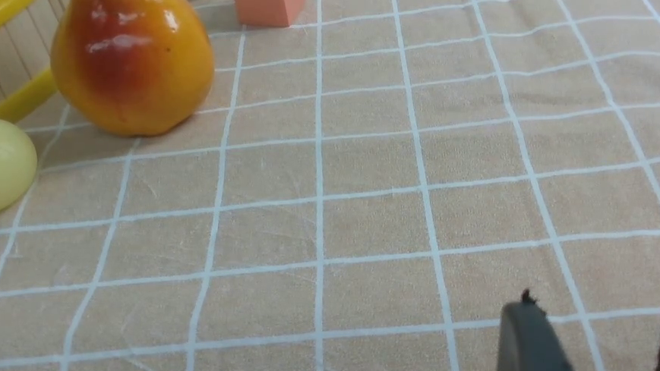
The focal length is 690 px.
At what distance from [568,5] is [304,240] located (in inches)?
8.95

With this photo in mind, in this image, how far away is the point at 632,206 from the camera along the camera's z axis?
0.28 m

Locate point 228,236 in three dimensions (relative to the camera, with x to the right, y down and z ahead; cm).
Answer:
(-4.5, 2.3, 30.6)

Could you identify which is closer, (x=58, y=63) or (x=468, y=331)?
(x=468, y=331)

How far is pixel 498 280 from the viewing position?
26.7 centimetres

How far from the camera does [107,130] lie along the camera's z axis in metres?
0.38

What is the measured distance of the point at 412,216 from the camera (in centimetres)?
29.9

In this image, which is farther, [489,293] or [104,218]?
[104,218]

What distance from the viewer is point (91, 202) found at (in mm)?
335

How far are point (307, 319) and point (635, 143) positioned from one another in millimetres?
170

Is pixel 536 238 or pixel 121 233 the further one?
pixel 121 233

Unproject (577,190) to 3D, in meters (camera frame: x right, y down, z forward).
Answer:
(0.106, 0.002, 0.296)

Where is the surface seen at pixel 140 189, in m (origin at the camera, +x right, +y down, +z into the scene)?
(-0.093, 0.002, 0.337)

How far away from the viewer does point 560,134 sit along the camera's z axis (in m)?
0.33

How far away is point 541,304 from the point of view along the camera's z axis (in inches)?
10.11

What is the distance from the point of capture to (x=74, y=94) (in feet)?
1.10

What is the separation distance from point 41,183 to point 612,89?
290 millimetres

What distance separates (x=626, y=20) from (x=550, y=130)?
0.11 m

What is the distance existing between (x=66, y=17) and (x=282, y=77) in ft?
0.39

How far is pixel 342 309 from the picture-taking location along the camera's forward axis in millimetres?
267

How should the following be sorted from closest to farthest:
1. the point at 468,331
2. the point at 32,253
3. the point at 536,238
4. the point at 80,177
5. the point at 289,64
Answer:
the point at 468,331 < the point at 536,238 < the point at 32,253 < the point at 80,177 < the point at 289,64

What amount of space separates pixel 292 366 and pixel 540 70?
210 millimetres

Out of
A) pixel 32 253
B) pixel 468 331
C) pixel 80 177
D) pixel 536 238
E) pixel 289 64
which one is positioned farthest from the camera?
pixel 289 64
